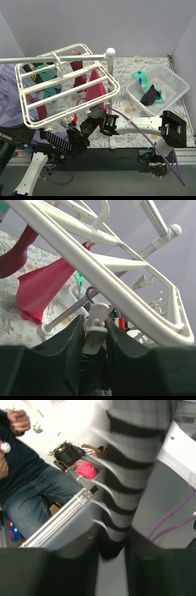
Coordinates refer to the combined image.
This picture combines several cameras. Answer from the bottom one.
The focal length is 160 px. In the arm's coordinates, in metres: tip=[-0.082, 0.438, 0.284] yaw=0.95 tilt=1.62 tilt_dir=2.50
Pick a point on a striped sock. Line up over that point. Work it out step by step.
Striped sock: at (134, 469)
Going straight down, the gripper lands at: (165, 590)
Offset right in the picture ≈ 0.042 m (as if seen from straight overhead; perspective puts the point's pixel left of the landing spot)
Offset up in the picture ≈ -0.031 m (as if seen from straight overhead; perspective puts the point's pixel above the landing spot)
Picture right, in the arm's axes = (cos(yaw), sin(yaw)) = (cos(0.95), sin(0.95)) = (0.582, 0.813)
Picture up, in the arm's axes = (-sin(yaw), cos(yaw)) = (-0.813, 0.582)
Move = offset right × picture right + offset up × picture up = 0.042 × (0.582, 0.813) + (-0.031) × (-0.813, 0.582) = (0.050, 0.016) m
Target = tip + move = (-0.082, 0.438) + (0.050, 0.016) = (-0.032, 0.454) m
Length of the move = √(0.050² + 0.016²) = 0.052 m
Lined up before moving (within 0.02 m)? 0.052 ≥ 0.02, so no
